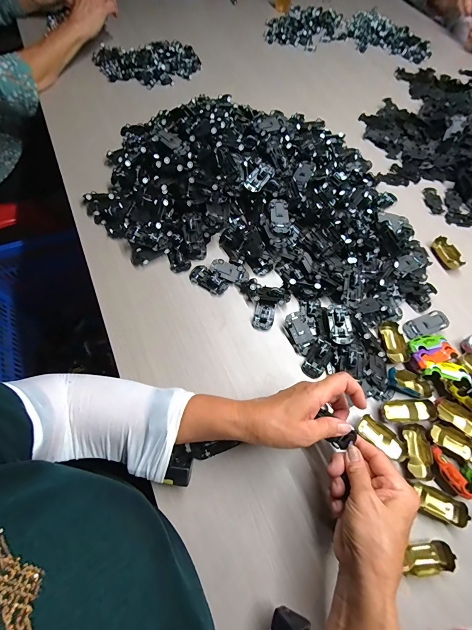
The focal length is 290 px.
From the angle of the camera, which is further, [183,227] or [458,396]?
[183,227]

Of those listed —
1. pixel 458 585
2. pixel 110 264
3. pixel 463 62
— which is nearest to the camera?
pixel 458 585

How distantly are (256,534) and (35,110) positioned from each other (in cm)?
105.8

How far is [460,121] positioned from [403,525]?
0.742 m

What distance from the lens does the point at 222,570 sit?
321 mm

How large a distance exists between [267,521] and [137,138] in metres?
0.708

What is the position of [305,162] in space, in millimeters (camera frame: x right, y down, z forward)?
(126, -274, 519)

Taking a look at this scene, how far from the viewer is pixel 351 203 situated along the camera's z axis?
0.508 meters

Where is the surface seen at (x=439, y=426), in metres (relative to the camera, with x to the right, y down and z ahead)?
(0.269, 0.147, 0.382)

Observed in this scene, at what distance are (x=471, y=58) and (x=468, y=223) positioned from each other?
657 mm

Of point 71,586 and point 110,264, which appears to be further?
point 110,264

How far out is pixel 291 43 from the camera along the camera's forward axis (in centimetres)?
81.3

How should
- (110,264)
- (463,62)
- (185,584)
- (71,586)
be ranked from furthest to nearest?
(463,62), (110,264), (185,584), (71,586)

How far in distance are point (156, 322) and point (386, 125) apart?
0.673m

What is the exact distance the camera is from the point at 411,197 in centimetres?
57.6

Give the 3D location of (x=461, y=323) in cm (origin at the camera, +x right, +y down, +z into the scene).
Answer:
(36.4, 1.4, 46.5)

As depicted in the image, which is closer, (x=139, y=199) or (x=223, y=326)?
(x=223, y=326)

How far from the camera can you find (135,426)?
315 mm

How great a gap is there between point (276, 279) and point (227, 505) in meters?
0.329

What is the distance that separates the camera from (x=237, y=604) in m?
0.307

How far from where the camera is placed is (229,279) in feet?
1.534

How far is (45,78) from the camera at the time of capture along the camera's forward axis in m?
0.730

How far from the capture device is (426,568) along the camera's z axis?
0.319 meters
